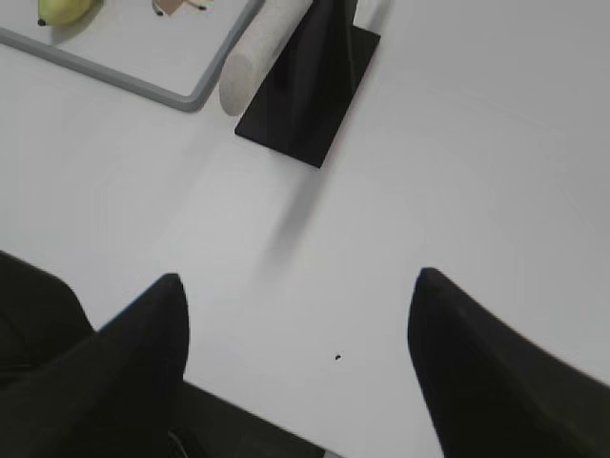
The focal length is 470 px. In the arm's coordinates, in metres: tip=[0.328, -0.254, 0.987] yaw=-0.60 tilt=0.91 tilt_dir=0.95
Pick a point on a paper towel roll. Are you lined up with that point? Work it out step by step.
Paper towel roll: at (262, 52)
Going straight down, the gripper lands at: (292, 399)
Error right in the image ≈ -0.016 m
Error up in the image ≈ 0.148 m
Image right, in the arm's axes = (cos(yaw), sin(yaw)) = (cos(-0.60), sin(-0.60)) = (0.825, -0.565)
Image up, in the arm's axes = (-sin(yaw), cos(yaw)) = (0.565, 0.825)
Move = error right * image right + error up * image up = -0.016 * (0.825, -0.565) + 0.148 * (0.565, 0.825) = (0.070, 0.131) m
Goal = tip + move = (0.328, -0.254) + (0.070, 0.131) = (0.398, -0.123) m
Length of the move = sqrt(0.070^2 + 0.131^2) = 0.149 m
Lined up (within 0.02 m)? 0.149 >= 0.02, so no
